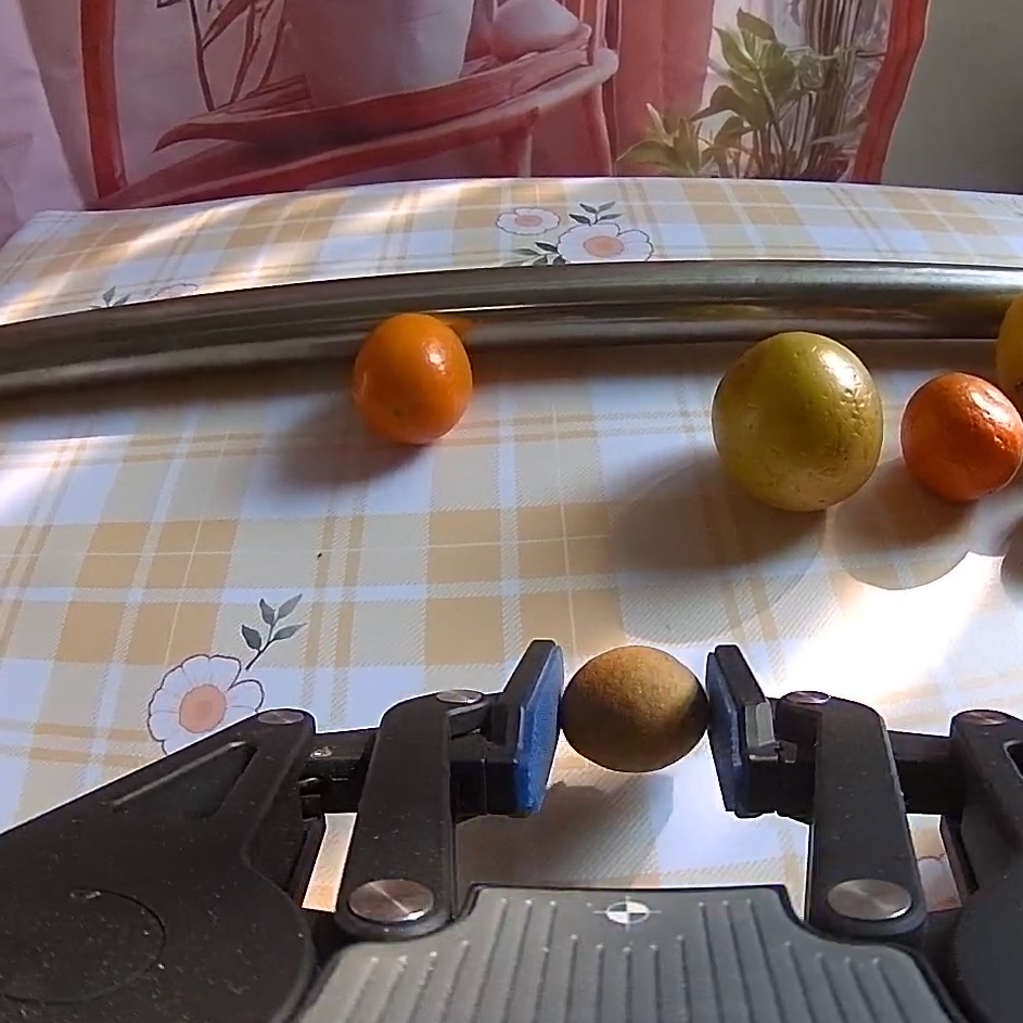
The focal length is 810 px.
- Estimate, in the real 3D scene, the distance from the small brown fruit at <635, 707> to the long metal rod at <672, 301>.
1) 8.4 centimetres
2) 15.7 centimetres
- 2
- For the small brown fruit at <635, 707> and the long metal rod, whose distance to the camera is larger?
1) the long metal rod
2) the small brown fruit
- 1
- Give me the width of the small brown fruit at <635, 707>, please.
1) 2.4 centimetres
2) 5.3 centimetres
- 1
